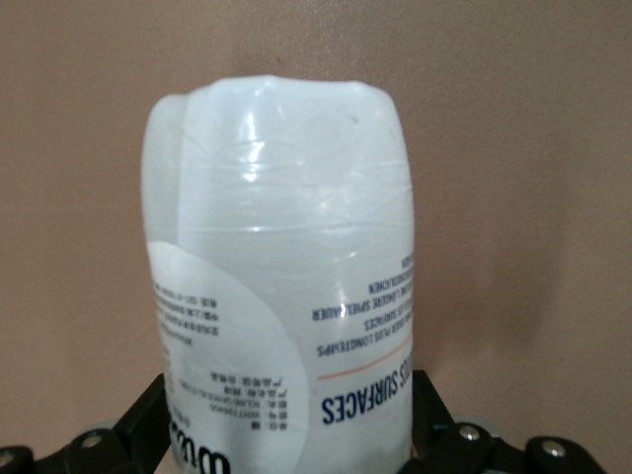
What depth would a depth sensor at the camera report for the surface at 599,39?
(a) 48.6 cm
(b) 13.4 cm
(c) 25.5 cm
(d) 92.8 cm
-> (b) 13.4 cm
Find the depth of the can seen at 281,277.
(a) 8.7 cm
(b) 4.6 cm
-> (a) 8.7 cm
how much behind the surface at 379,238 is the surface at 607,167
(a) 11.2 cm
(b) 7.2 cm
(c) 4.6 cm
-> (c) 4.6 cm
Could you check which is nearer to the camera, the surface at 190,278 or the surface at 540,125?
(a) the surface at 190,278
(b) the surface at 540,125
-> (a) the surface at 190,278
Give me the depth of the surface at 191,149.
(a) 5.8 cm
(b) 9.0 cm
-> (b) 9.0 cm
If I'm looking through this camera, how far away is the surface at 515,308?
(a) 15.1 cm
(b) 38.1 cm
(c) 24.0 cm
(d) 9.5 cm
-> (a) 15.1 cm
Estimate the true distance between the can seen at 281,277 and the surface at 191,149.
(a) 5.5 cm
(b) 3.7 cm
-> (b) 3.7 cm
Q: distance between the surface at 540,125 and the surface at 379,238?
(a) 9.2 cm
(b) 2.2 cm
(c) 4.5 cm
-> (a) 9.2 cm
